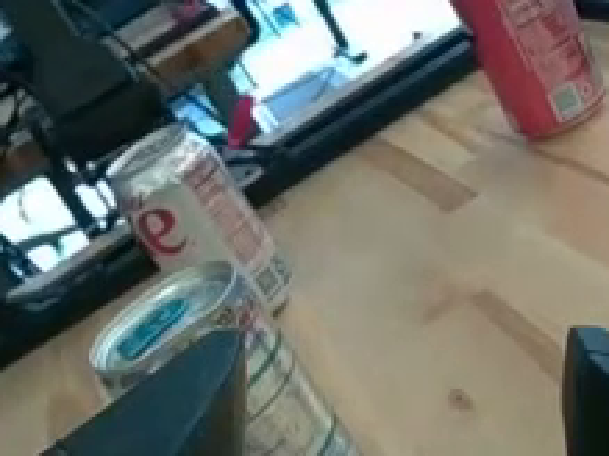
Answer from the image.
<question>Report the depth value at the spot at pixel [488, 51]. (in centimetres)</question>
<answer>It's roughly 55.5cm from the lens.</answer>
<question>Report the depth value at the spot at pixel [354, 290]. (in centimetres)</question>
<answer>It's roughly 53.2cm from the lens.</answer>
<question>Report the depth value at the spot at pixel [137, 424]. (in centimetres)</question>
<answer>It's roughly 8.1cm from the lens.</answer>
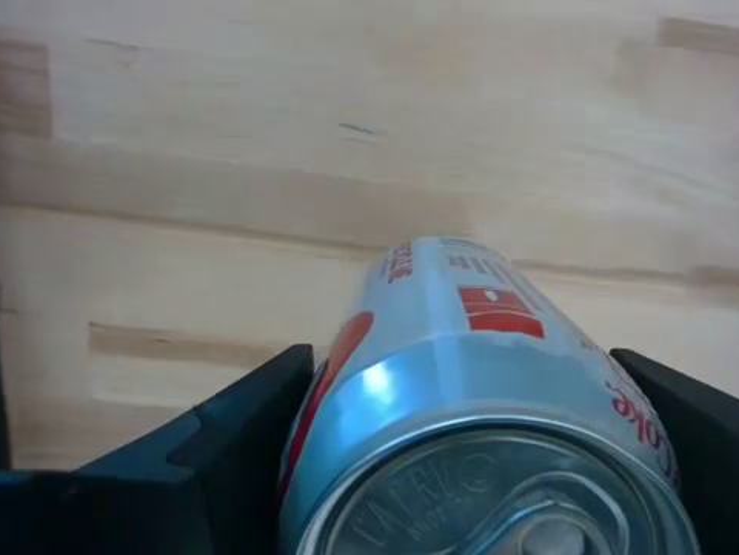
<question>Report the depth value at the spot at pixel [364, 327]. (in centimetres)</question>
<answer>It's roughly 9.0cm from the lens.</answer>
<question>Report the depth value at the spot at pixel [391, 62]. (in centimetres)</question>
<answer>It's roughly 22.4cm from the lens.</answer>
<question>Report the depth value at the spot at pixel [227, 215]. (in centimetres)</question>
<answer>It's roughly 24.7cm from the lens.</answer>
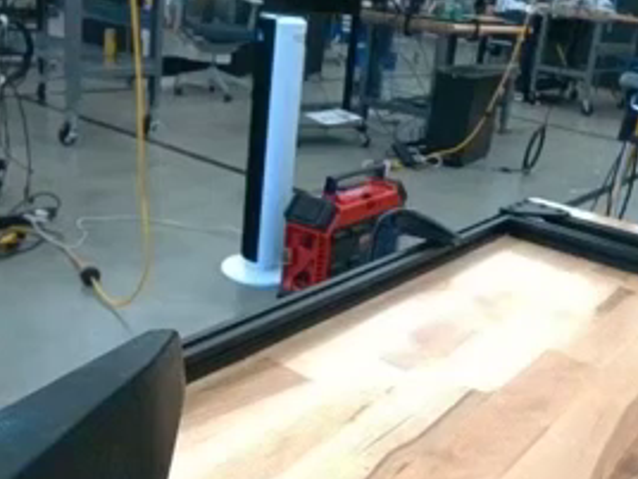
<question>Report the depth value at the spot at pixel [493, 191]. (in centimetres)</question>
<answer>It's roughly 375.2cm from the lens.</answer>
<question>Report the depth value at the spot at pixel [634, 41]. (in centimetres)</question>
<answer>It's roughly 495.2cm from the lens.</answer>
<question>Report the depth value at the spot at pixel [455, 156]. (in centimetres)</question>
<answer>It's roughly 430.4cm from the lens.</answer>
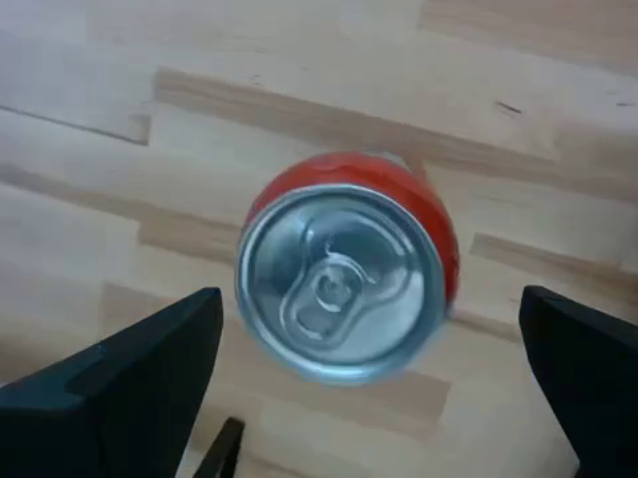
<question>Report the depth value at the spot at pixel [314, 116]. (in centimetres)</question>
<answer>It's roughly 22.6cm from the lens.</answer>
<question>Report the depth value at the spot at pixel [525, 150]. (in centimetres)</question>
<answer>It's roughly 21.1cm from the lens.</answer>
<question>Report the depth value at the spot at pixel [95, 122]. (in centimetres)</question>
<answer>It's roughly 24.9cm from the lens.</answer>
